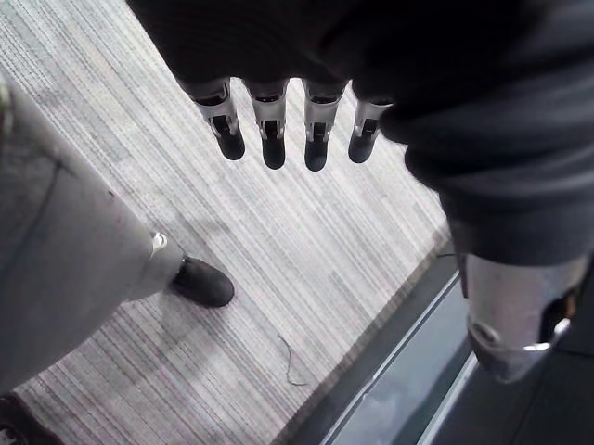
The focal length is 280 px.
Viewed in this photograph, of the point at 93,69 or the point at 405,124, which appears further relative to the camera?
the point at 93,69

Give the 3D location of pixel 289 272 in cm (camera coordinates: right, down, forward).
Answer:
(-3.4, 8.6, 58.1)

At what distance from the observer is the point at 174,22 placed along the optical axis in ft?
0.221

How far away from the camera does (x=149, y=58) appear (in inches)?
21.38

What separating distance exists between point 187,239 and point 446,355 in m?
0.520

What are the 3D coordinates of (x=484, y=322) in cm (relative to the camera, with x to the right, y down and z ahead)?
(5.3, 2.7, 8.4)

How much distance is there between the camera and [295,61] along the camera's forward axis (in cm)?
7.9

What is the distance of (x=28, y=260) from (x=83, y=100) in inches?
20.02

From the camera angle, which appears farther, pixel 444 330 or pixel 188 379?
pixel 444 330

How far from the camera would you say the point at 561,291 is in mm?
69

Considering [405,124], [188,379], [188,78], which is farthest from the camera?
[188,379]

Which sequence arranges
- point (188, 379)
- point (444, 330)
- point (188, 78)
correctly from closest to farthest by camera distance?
point (188, 78), point (188, 379), point (444, 330)

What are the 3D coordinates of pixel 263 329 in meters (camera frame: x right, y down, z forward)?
(-0.081, 0.189, 0.540)

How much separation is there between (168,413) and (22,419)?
194 mm

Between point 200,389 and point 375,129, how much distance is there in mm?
514

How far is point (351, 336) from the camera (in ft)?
1.982

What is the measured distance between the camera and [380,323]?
2.085ft

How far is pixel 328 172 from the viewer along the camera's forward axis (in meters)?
0.658

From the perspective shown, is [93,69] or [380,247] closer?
[93,69]

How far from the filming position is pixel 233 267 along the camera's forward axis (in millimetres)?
541

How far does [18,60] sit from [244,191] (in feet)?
1.402

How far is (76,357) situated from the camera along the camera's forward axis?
0.431 metres

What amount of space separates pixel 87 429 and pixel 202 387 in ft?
0.546
